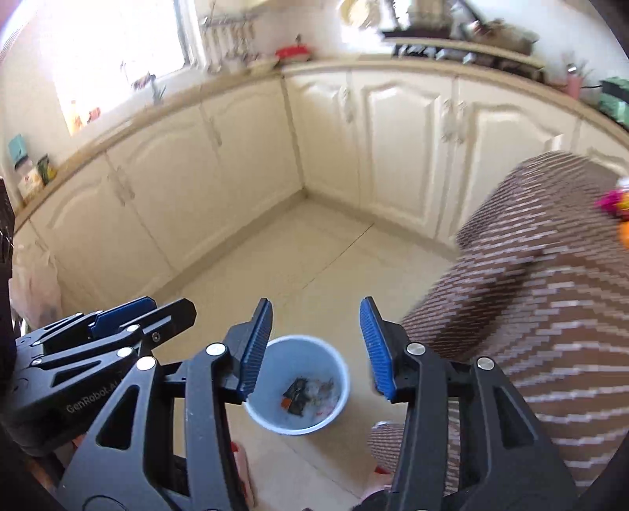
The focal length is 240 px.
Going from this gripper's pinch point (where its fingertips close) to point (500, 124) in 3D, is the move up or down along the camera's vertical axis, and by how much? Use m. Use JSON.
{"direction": "up", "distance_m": 0.384}

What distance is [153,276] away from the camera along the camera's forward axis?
3.078 feet

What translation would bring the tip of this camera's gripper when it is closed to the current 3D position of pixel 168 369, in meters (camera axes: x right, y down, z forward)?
(-0.053, 0.008, -0.065)

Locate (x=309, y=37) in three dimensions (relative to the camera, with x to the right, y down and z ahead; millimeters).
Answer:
(-47, -1463, 1278)

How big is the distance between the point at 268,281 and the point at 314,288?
21.6cm

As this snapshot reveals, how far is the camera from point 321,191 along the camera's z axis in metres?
1.35

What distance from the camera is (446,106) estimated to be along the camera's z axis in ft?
1.96

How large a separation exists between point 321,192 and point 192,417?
1346mm

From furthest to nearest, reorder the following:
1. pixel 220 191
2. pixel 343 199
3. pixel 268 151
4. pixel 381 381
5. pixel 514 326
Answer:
pixel 343 199 → pixel 268 151 → pixel 220 191 → pixel 514 326 → pixel 381 381

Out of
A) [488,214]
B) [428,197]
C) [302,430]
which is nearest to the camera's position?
[488,214]

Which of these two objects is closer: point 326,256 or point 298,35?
point 326,256

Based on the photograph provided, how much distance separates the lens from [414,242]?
107.6cm

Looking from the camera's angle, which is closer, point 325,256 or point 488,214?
point 488,214

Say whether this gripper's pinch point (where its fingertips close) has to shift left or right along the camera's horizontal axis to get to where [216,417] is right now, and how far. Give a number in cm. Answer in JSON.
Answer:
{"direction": "left", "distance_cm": 2.6}

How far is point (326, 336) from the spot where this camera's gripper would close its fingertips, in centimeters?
75.7

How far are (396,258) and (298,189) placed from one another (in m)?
0.71

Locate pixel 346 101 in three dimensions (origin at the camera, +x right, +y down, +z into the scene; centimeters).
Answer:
(12.3, -56.9, 86.0)

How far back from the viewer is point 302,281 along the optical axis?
3.379ft

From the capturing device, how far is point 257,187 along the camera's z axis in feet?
3.94

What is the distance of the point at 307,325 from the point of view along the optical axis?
2.845ft

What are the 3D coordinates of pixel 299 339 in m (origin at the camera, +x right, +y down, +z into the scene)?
(-0.040, 0.233, 0.557)

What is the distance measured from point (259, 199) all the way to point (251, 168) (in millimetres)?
178

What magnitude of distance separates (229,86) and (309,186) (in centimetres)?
73.3

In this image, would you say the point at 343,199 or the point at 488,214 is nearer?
the point at 488,214

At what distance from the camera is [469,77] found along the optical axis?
0.48 meters

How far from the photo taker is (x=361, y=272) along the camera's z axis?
101.5 cm

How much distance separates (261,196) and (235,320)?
64.9 cm
